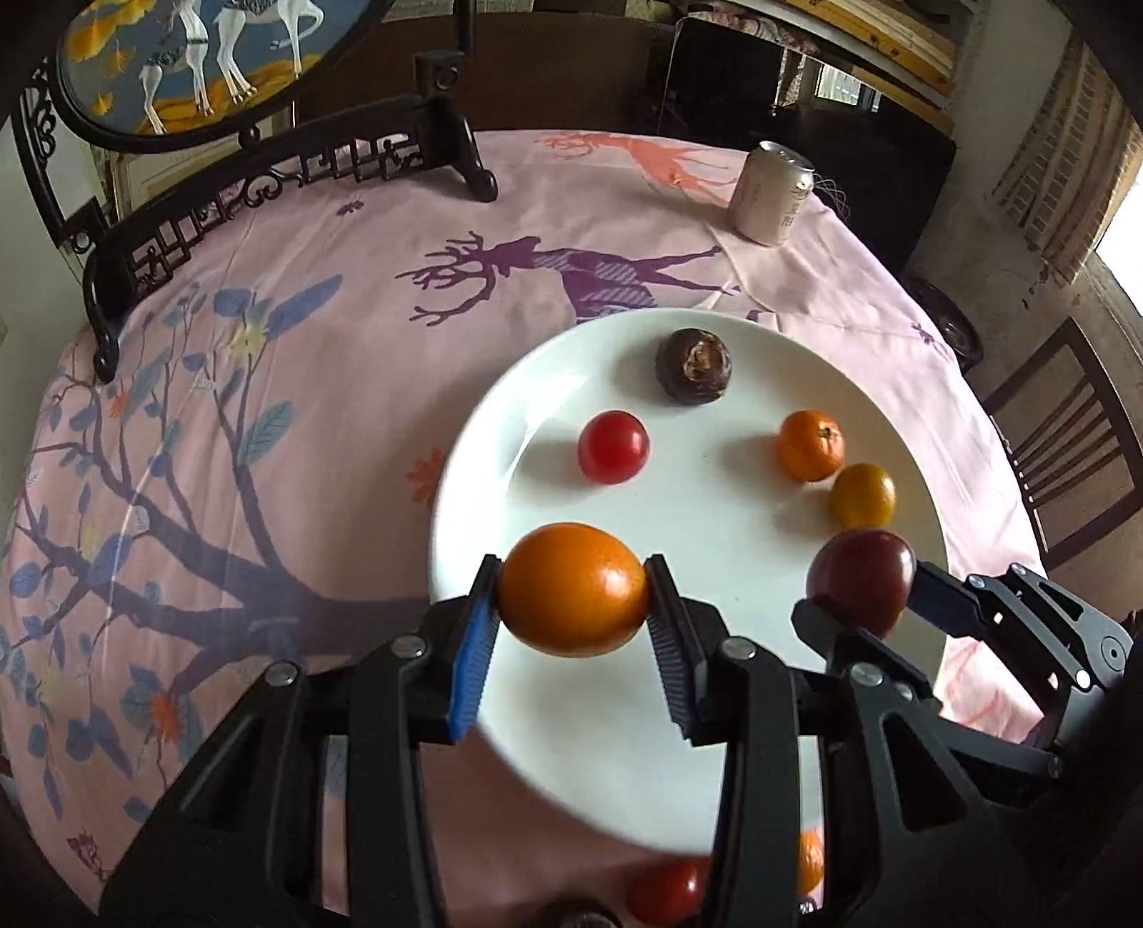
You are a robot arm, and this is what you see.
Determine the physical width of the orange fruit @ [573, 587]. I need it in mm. ~37 mm.
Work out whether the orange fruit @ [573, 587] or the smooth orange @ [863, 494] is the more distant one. The smooth orange.
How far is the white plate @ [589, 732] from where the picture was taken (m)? ~0.140 m.
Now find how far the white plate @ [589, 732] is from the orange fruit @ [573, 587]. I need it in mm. ~86 mm.
